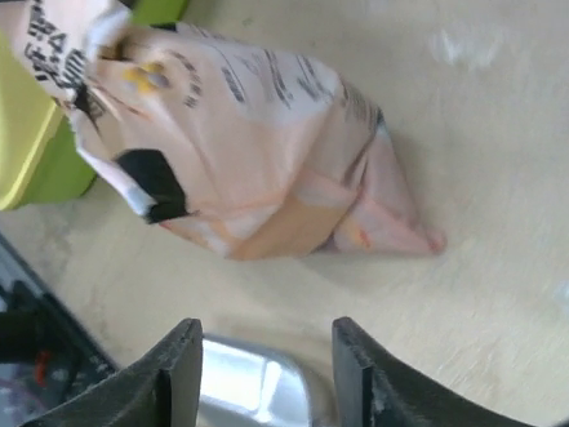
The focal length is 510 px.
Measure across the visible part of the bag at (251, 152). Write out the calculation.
Physical size ≈ 28.0 cm
Edge pixels: (17, 3), (409, 253)
Size in pixels = √((409 - 17)² + (253 - 3)²) = 465 px
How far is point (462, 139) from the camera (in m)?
0.302
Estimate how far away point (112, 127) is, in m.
0.228
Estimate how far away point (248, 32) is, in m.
0.430
